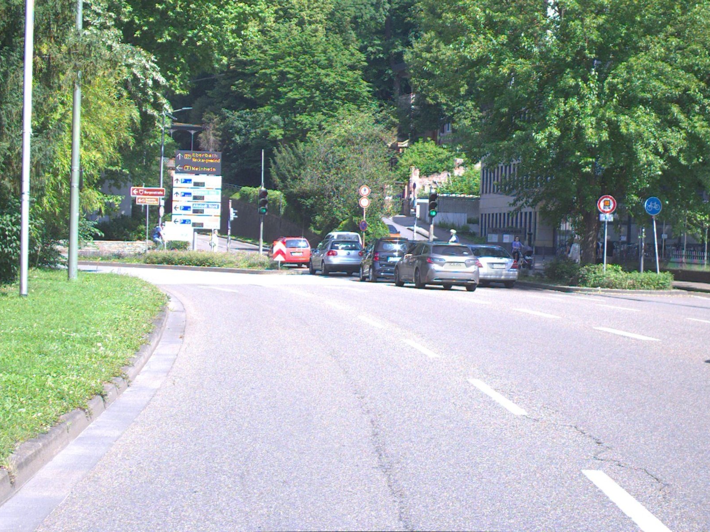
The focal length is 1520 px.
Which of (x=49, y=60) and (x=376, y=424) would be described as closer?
(x=376, y=424)

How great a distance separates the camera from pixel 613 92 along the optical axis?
48.6 metres

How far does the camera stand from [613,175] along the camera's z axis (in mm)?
52575

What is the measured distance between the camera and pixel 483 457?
33.9 feet

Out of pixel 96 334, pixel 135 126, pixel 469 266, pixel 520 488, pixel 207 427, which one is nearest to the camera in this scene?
pixel 520 488

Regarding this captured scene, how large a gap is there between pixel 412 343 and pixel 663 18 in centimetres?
3168

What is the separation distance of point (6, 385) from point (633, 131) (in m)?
38.6

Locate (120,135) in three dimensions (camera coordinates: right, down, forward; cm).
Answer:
(-726, -403, 4718)

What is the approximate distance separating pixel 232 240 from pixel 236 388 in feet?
211

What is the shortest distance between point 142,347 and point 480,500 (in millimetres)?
9259

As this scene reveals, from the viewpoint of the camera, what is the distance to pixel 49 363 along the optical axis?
47.4ft

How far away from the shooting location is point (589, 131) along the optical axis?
4912cm

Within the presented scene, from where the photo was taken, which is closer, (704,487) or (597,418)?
(704,487)

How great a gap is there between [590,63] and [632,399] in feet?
120

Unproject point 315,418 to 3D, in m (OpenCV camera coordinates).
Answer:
(-0.32, 1.23, 12.34)

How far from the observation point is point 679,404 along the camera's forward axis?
1371cm

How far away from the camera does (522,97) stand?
50.3 metres

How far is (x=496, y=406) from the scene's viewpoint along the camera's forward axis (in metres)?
13.5

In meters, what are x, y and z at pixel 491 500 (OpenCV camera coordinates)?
(0.78, 1.34, 8.70)

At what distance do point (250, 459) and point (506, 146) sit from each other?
40212mm

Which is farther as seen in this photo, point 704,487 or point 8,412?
point 8,412

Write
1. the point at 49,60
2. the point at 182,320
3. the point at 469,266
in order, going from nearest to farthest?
the point at 182,320
the point at 49,60
the point at 469,266

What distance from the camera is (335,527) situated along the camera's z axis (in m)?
7.94
